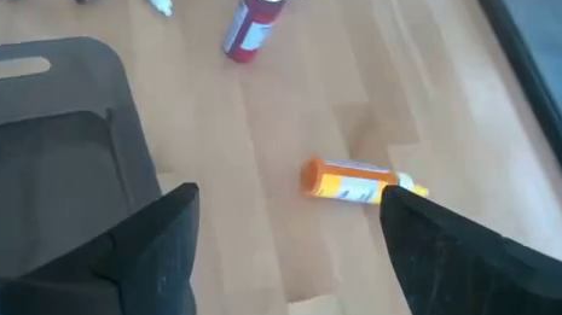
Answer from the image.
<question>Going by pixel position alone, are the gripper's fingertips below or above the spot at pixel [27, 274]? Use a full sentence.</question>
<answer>The gripper's fingertips appear above the spot at pixel [27, 274] in the photo.</answer>
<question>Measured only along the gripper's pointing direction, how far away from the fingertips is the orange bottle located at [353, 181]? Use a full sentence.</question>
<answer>Along the tool axis, the orange bottle located at [353, 181] sits beyond the tool tip by 200 mm.</answer>
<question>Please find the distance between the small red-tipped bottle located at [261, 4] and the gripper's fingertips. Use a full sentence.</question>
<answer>The distance separating the small red-tipped bottle located at [261, 4] from the fingertips is 240 mm.</answer>
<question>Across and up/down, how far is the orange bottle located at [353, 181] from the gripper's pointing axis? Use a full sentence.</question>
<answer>The sideways and vertical offset from the gripper's axis to the orange bottle located at [353, 181] is 75 mm right and 88 mm down.</answer>
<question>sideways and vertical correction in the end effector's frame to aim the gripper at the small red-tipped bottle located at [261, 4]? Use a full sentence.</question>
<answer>The in-plane displacement from the gripper axis to the small red-tipped bottle located at [261, 4] amounts to 3 mm left and 51 mm up.</answer>
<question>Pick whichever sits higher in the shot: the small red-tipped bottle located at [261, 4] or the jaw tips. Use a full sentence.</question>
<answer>The small red-tipped bottle located at [261, 4] is higher in the shot.</answer>
